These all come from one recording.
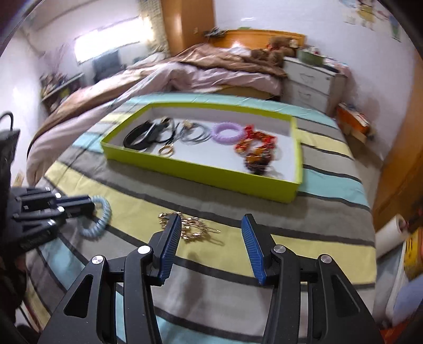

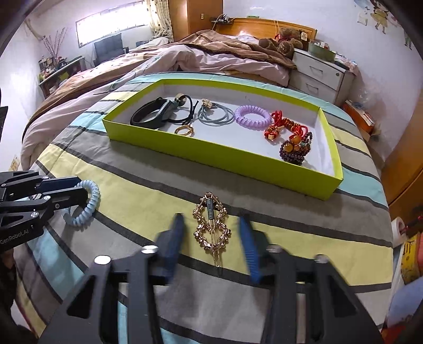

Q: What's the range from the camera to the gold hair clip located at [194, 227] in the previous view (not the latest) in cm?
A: 15.0 cm
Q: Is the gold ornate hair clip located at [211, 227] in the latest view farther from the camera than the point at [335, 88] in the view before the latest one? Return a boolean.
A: False
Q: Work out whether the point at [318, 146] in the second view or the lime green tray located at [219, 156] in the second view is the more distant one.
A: The point at [318, 146] in the second view
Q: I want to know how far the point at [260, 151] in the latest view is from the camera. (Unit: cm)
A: 17.1 cm
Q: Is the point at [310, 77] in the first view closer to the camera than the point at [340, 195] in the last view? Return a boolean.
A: False
